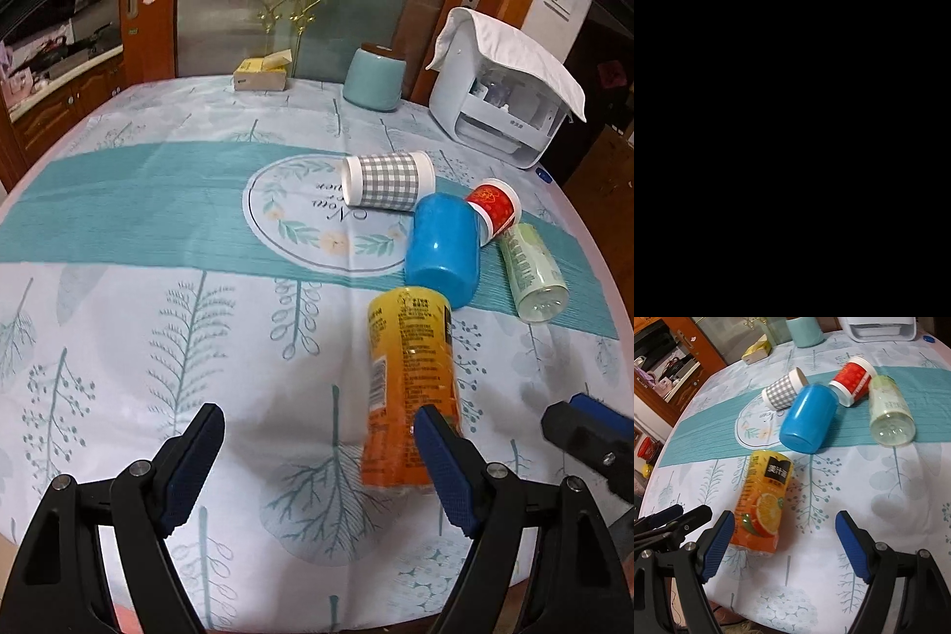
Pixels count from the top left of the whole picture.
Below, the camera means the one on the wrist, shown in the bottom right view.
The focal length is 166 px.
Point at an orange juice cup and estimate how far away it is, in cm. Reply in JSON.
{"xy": [761, 501], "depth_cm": 18.2}
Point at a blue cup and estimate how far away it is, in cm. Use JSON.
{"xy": [808, 419], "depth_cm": 21.8}
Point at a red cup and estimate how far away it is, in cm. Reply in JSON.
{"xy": [853, 381], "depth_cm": 22.5}
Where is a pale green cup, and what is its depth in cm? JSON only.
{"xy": [890, 415], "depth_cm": 16.2}
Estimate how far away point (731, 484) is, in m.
0.292
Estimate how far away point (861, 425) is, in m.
0.242
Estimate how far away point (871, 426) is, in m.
0.187
